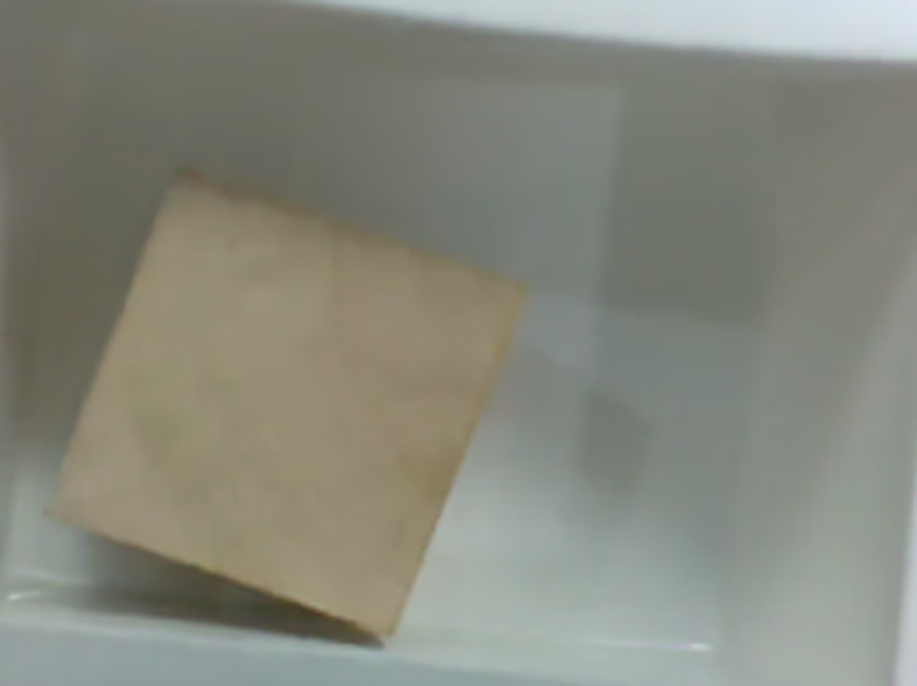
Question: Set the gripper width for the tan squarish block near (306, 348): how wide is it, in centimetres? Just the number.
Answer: 5.6

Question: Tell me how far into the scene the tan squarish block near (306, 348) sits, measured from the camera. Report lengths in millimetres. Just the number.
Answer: 239

